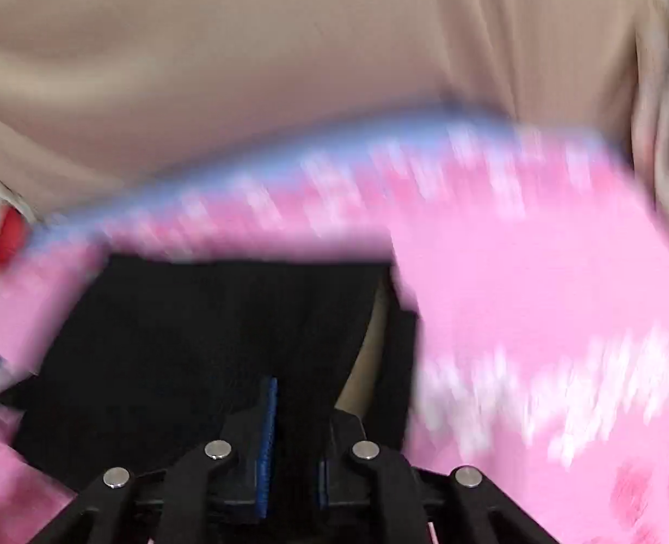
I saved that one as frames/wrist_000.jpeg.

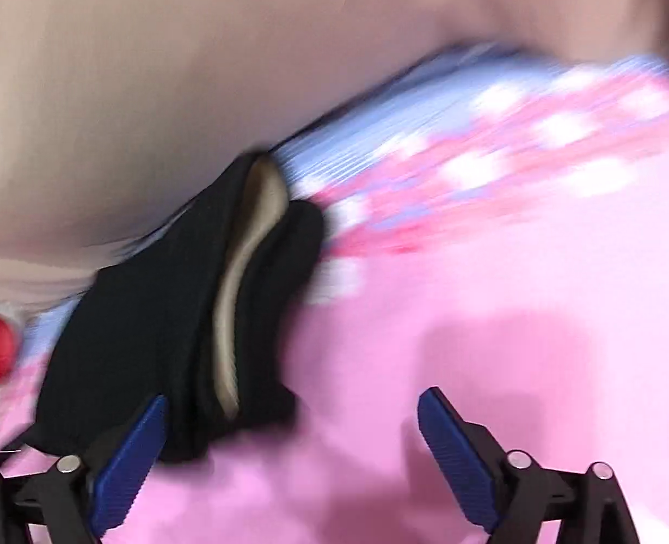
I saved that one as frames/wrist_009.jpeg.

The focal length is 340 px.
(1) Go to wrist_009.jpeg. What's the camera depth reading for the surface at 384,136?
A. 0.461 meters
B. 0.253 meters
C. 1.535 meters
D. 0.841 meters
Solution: B. 0.253 meters
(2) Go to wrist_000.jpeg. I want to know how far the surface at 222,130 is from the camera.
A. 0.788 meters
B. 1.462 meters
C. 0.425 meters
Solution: C. 0.425 meters
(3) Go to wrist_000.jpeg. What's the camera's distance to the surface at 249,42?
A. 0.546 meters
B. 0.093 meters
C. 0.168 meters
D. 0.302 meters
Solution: D. 0.302 meters
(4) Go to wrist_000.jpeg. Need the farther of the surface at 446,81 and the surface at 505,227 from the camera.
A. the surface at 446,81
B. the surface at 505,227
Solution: A. the surface at 446,81
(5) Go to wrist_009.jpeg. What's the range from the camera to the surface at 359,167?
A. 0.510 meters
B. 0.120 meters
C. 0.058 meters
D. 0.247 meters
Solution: D. 0.247 meters
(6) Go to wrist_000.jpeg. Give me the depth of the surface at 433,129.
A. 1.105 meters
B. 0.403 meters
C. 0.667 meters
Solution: B. 0.403 meters
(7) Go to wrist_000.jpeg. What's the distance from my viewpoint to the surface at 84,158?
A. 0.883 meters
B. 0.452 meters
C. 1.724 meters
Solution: B. 0.452 meters
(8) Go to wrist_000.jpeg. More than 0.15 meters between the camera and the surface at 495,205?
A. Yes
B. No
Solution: A. Yes
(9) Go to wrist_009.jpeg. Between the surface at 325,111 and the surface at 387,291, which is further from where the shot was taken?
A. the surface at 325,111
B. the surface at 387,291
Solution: A. the surface at 325,111
